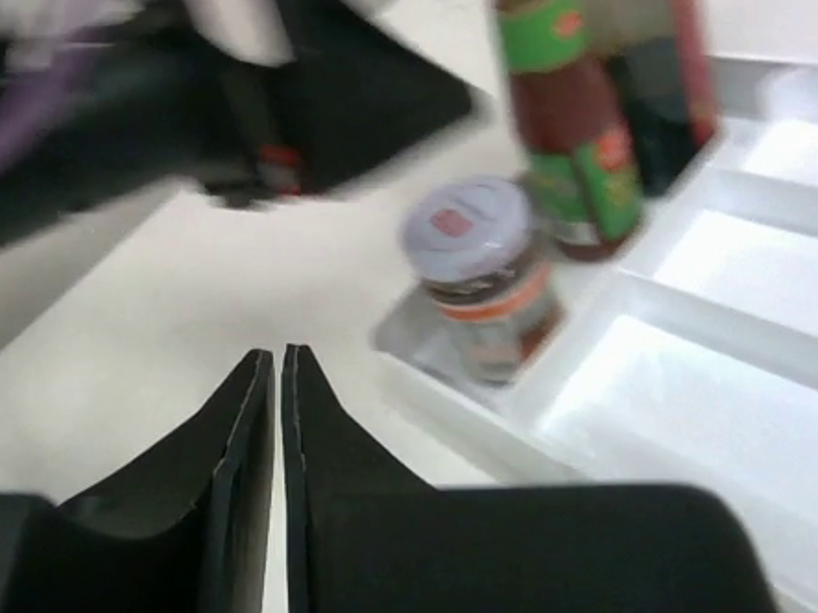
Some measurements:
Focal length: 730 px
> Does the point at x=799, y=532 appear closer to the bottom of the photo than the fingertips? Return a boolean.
true
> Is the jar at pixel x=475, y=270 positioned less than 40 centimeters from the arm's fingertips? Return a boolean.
true
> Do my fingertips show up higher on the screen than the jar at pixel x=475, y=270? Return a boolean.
false
